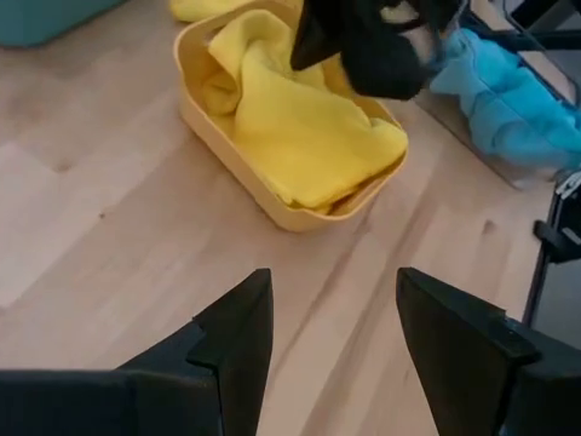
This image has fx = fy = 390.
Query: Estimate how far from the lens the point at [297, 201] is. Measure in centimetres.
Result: 34.7
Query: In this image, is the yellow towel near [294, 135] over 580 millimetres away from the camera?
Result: no
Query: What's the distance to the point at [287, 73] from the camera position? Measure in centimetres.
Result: 37.4
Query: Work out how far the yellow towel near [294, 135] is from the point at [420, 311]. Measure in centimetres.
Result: 27.4
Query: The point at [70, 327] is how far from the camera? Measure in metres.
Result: 0.285
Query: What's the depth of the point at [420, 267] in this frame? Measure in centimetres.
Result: 42.9
